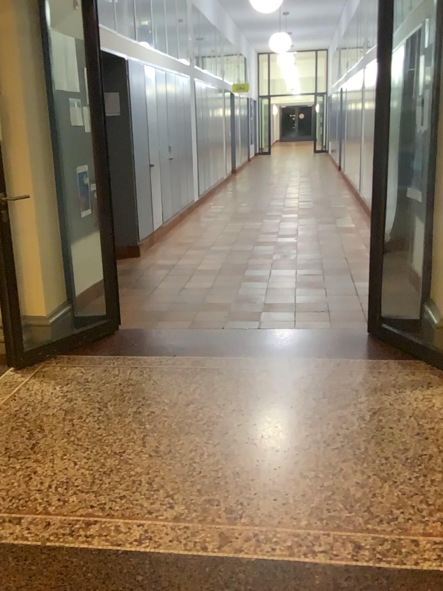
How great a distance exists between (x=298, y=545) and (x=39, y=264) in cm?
279

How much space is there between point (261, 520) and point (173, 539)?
0.33 metres

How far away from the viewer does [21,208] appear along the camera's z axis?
164 inches

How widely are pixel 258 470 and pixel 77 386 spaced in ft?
4.49

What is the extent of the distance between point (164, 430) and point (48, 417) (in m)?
0.62

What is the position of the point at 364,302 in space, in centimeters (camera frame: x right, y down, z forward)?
(106, 5, 497)

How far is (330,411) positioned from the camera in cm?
334

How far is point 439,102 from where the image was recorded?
12.8ft

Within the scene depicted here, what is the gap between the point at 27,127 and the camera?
162 inches

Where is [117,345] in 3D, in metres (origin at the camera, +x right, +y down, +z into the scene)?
(-0.68, 0.33, 4.35)

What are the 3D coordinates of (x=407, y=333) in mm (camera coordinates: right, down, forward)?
(1176, 238, 4226)

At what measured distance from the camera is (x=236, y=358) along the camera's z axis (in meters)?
4.08

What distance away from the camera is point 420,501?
255 cm

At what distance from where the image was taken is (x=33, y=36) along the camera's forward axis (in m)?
4.13

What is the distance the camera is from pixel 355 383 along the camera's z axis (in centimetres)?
366

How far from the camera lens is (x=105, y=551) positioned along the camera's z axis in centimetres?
230
